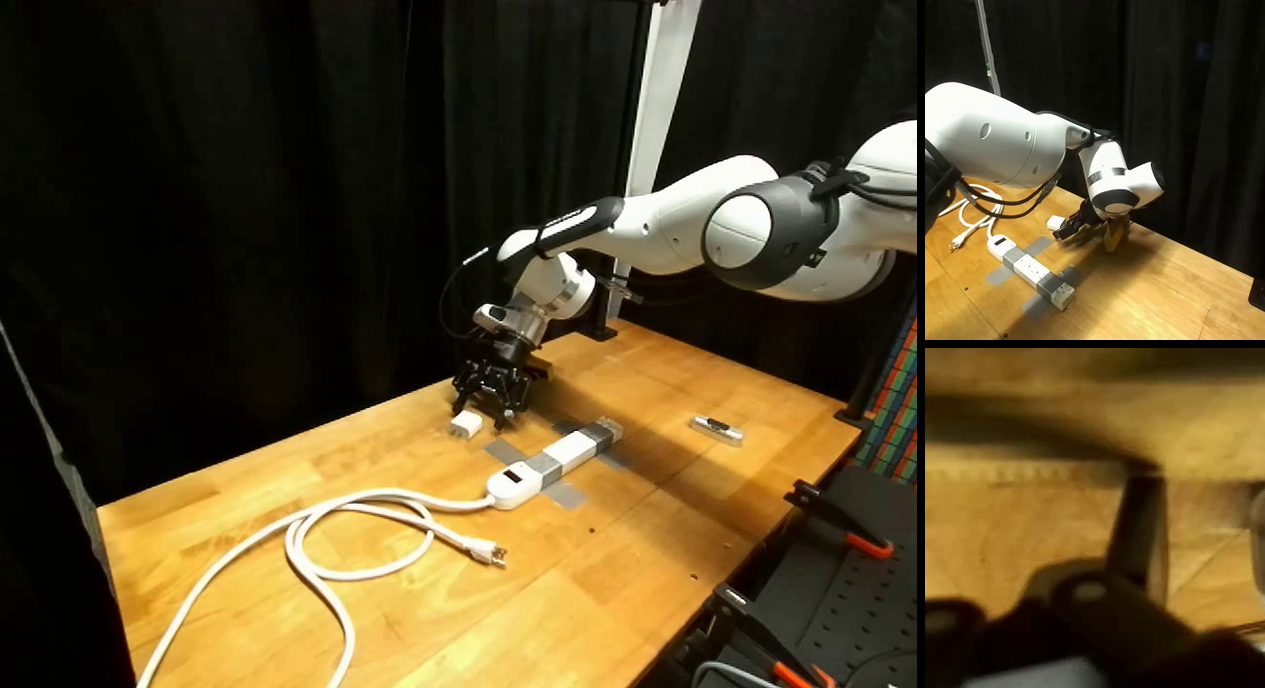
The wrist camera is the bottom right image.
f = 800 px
<question>If I'm looking through this camera, how far away is pixel column 1137, row 478 in millimetres?</question>
<answer>149 millimeters</answer>
<question>camera to pixel column 1190, row 647 distance pls
(Unit: millimetres)</question>
<answer>94 millimeters</answer>
<question>What's the range from the camera to pixel column 1123, row 428 in millimetres?</question>
<answer>124 millimeters</answer>
<question>How far off is pixel column 1210, row 494 from whoever took this picture in millimetres?</question>
<answer>157 millimeters</answer>
<question>Does the gap between the lens and pixel column 1063, row 669 exceed 200 millimeters?</question>
<answer>No</answer>
<question>Identify whichever of pixel column 1214, row 521 and pixel column 1112, row 668 lies farther from the camera.</question>
<answer>Pixel column 1214, row 521</answer>
